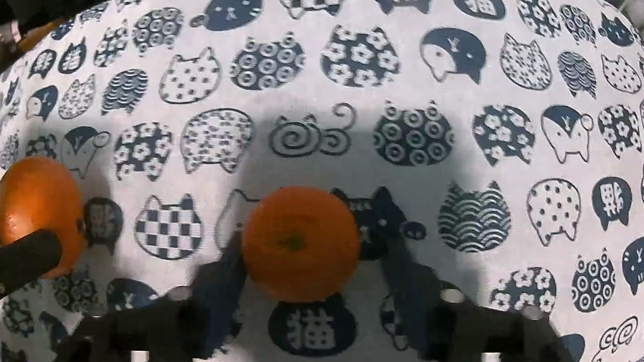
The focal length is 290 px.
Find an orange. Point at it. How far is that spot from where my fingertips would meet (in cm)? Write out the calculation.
Where the fingertips would meet: at (317, 247), depth ≈ 12.9 cm
Orange: at (299, 239), depth ≈ 9.2 cm
Forward = object depth - fingertip depth = 9.2 - 12.9 = -3.7 cm
Right of the fingertips ≈ -0.6 cm
Down from the fingertips ≈ -1.3 cm
Distance = √(forward² + right² + down²) = √((-3.7)² + (-0.6)² + (-1.3)²) = 4.0 cm
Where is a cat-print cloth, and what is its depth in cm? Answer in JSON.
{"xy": [486, 117], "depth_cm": 13.2}
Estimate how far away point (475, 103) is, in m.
0.13
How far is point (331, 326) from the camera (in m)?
0.12
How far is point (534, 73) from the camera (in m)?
0.13
